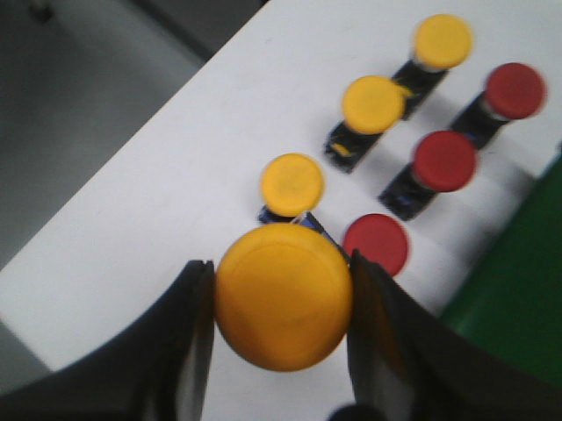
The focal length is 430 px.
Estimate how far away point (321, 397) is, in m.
0.285
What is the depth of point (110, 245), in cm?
31.1
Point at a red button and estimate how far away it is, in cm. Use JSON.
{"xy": [375, 234], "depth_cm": 24.1}
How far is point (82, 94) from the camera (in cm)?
117.7
